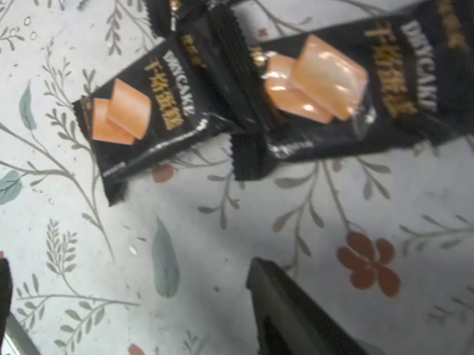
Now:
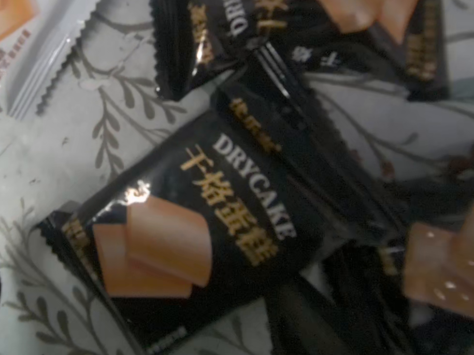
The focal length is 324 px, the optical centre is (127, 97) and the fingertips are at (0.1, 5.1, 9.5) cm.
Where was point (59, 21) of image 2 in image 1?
out of view
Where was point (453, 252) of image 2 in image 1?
[294, 72]
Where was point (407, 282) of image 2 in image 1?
[270, 98]
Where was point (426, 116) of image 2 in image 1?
[320, 5]
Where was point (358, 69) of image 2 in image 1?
out of view
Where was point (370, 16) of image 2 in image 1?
out of view
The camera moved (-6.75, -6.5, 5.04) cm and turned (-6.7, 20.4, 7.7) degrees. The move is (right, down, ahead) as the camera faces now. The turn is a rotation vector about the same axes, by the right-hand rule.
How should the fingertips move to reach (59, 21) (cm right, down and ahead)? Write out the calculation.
In image 1: out of view, so can't triangulate
Depth ≈ 10.0 cm
Right of the camera = (x - centre x) * depth / focal length = (59 - 127) * 10.0 / 324 = -2.1 cm
Down from the camera = (y - centre y) * depth / focal length = (21 - 97) * 10.0 / 324 = -2.3 cm
Offset = (right, down, depth) - fingertips = (-2.1, -2.3, 10.0) - (0.1, 5.1, 9.5) = (-2.2, -7.4, 0.5) cm
Between the fingers? no
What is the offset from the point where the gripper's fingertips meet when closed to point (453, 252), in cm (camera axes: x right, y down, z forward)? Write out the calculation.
In image 1: (294, 72)
Lens distortion: small
With the camera's turn undone = (294, 72) rotated by (6.7, -20.4, -7.7) degrees = (161, 25)
Disparity in x = 161 - 453 = -292 px
Pixels from centre = 161 - 127 = 34 px
Depth = (focal length * move right - pixels from centre * move ahead) / disparity = (324 * (-6.75) - 34 * 5.04) / (-292) = (-2187 - 171.36) / (-292) = -2358.36 / (-292) = 8.1 cm
Right of the camera ≈ 8.1 cm
Down from the camera ≈ 3.6 cm
Offset = (right, down, depth) - fingertips = (8.1, 3.6, 8.1) - (0.1, 5.1, 9.5) = (8.0, -1.5, -1.4) cm
Between the fingers? no
